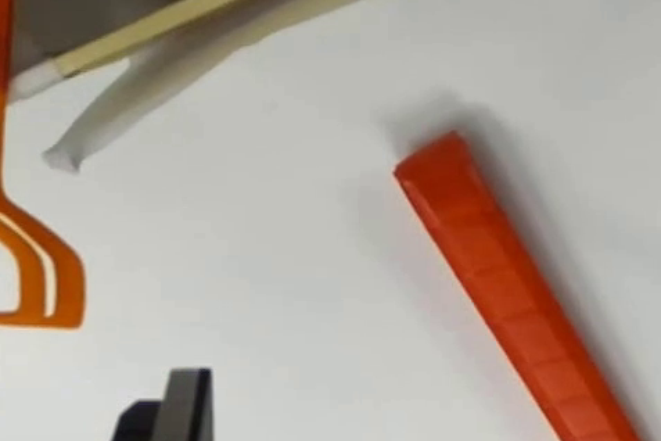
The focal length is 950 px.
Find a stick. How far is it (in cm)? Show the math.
Pixel: (543, 343)
Endpoints: (534, 399), (597, 361)
Apparent size = √((597 - 534)² + (399 - 361)²) = 74 px
Actual size ≈ 2.1 cm
Distance from the camera = focal length × actual size / apparent size = 950 × 2.1 / 74 = 27.0 cm
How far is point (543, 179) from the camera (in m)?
0.268
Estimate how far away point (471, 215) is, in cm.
26.0
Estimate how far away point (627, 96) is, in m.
0.257
